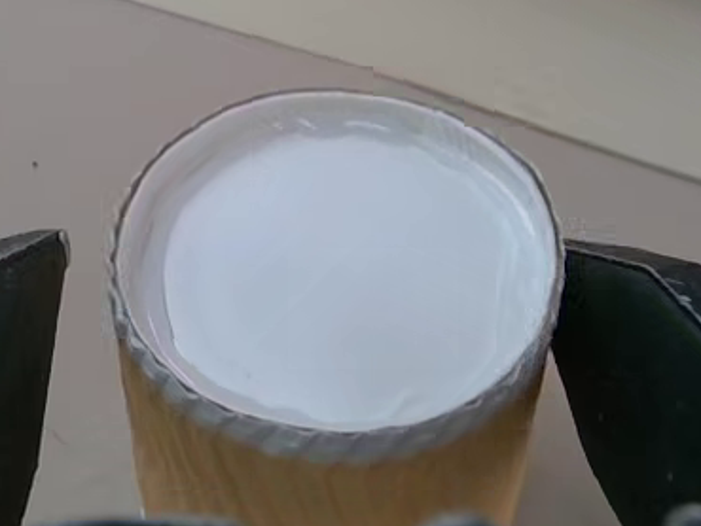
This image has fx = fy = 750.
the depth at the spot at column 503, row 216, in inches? Around 3.8 in.
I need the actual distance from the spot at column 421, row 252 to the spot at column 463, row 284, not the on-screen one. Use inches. The distance is about 0.3 in.
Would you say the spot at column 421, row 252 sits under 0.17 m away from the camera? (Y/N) Y
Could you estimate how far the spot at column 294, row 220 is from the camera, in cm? The depth is 9.9 cm.
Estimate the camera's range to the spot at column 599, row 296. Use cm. 9.4 cm from the camera.
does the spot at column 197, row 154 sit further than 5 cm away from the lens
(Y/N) Y
